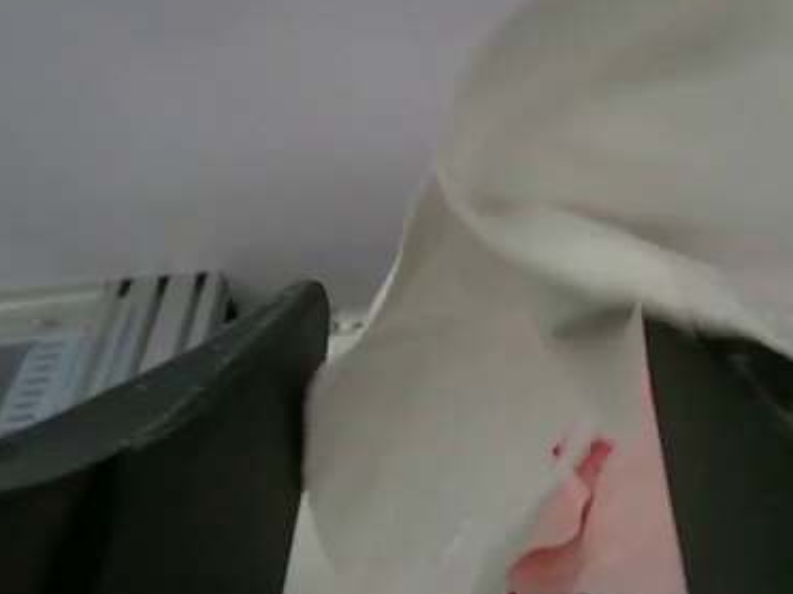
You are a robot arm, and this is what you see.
The depth of the pink cloth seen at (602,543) is 39 cm.
The horizontal offset in the image from the tool tip to the pink cloth is 5 cm to the right.
